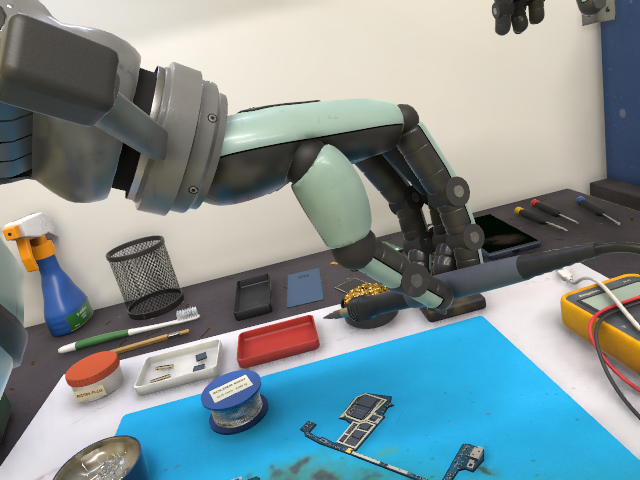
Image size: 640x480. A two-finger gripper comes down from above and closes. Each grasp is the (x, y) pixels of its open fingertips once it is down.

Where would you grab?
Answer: [[195, 425], [277, 392]]

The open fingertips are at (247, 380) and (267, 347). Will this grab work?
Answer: Yes

